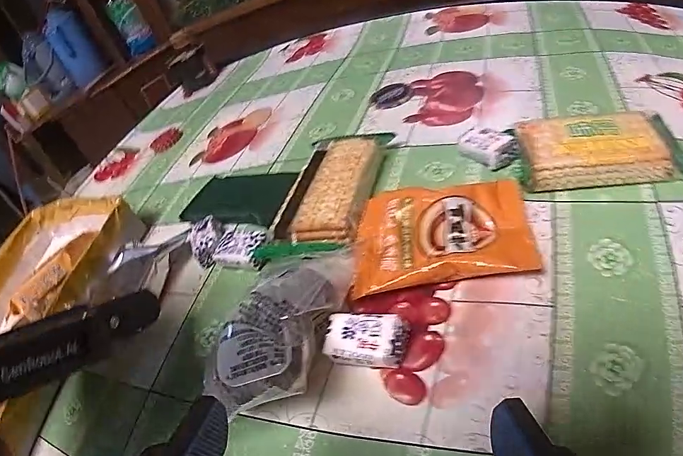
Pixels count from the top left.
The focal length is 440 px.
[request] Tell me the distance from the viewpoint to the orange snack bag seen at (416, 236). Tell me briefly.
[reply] The orange snack bag seen at (416, 236) has a depth from the camera of 0.207 metres.
